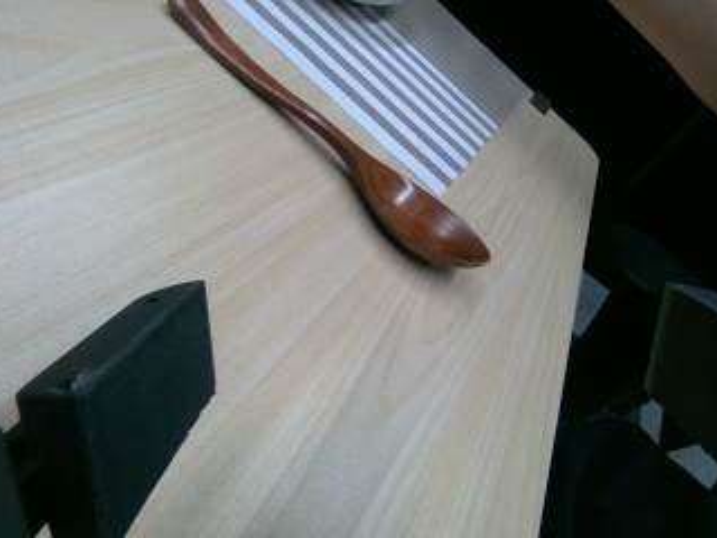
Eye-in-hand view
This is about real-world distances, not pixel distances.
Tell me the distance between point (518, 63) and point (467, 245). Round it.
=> 43 cm
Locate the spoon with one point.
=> (406, 207)
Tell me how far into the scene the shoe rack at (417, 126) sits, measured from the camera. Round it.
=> Not in this picture
